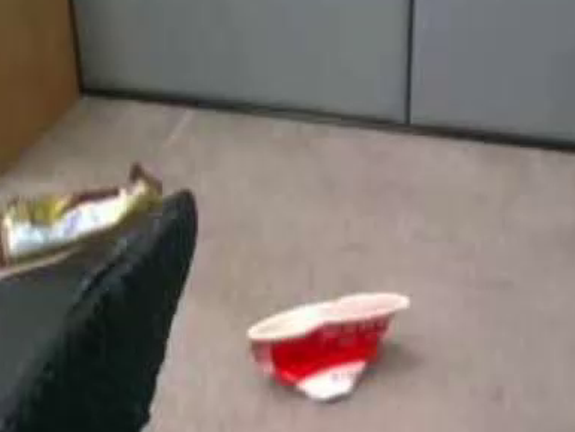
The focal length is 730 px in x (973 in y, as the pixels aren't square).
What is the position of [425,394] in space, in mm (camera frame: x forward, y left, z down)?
(767, -148, 143)

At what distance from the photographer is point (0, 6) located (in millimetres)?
1152

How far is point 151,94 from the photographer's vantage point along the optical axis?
4.611 ft

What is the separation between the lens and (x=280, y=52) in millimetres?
1299

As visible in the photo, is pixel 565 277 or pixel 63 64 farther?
pixel 63 64

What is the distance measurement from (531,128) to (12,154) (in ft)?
2.702

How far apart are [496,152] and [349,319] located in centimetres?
50.9

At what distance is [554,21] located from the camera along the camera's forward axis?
112.5 centimetres

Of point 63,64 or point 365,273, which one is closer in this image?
point 365,273

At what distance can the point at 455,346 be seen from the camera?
0.823m

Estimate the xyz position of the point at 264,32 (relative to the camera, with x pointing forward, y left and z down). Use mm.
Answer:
(1295, 35, -241)

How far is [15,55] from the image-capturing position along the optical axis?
119.4 centimetres

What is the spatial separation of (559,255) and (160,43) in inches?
30.30

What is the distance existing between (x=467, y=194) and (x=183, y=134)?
468 millimetres

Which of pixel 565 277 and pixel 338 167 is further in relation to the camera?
pixel 338 167

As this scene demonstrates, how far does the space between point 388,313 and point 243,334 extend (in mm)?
169

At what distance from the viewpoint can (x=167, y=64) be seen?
1374 mm

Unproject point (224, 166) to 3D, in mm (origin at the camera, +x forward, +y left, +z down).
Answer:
(1160, 91, -59)

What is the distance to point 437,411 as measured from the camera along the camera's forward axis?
2.451 ft

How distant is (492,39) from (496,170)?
0.169 metres

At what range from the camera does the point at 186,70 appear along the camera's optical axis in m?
1.367
